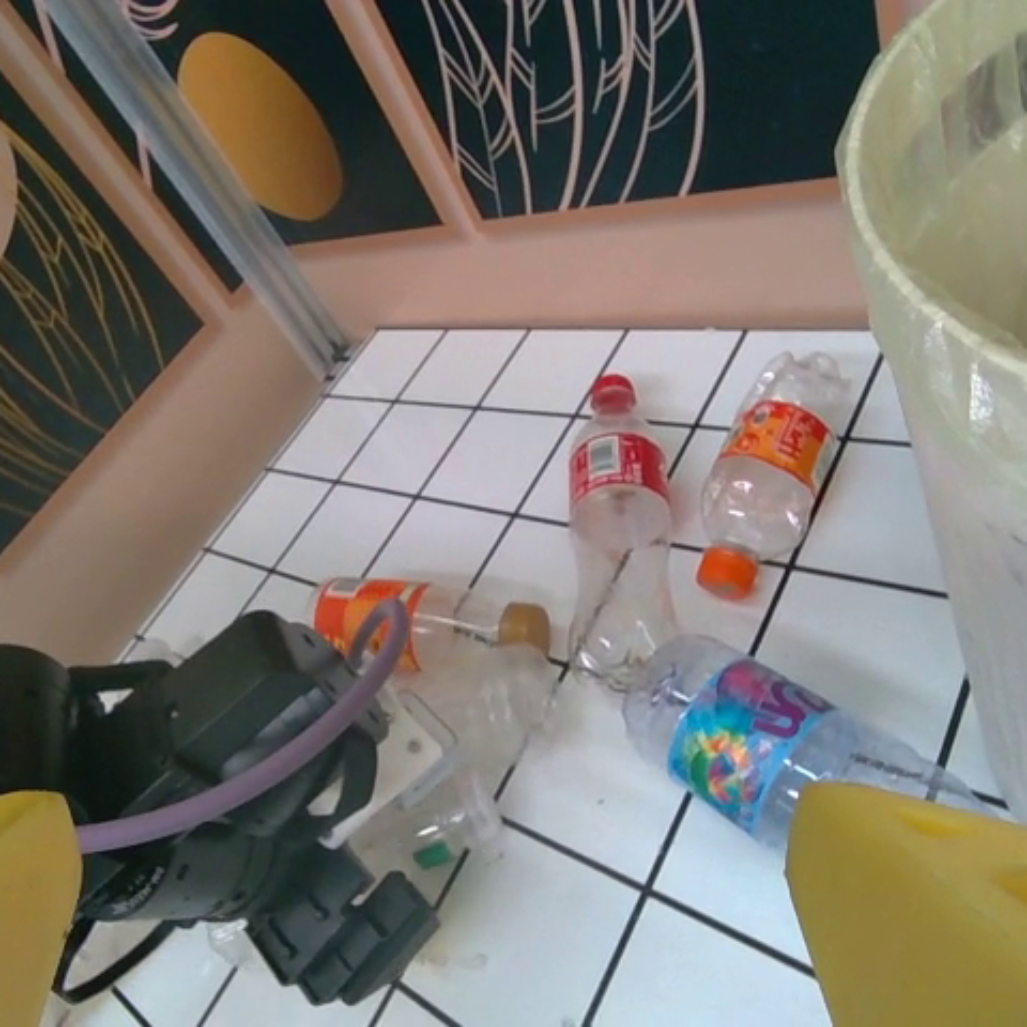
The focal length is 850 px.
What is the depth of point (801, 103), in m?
0.485
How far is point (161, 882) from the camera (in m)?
0.285
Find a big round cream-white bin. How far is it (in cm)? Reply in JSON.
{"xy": [972, 129], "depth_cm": 24.9}
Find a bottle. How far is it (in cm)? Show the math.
Position in the image: (767, 476)
Edges: (719, 455), (817, 491)
Apparent size = √((817 − 719)² + (491 − 455)²) = 104 px
True size ≈ 5.7 cm
Distance = focal length × true size ÷ apparent size = 850 × 5.7 ÷ 104 = 46.6 cm
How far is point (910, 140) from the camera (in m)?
0.232
